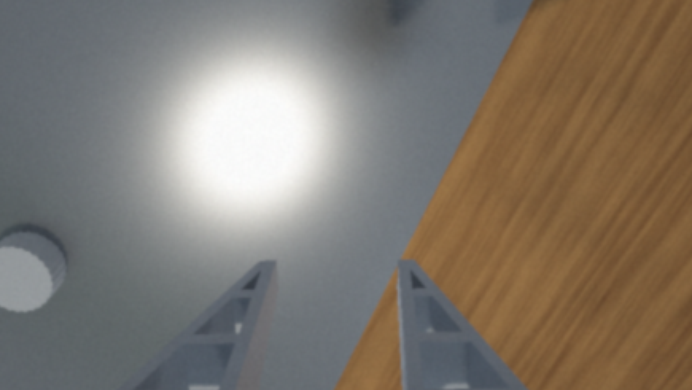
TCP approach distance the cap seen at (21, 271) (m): 0.10
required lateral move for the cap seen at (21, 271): left
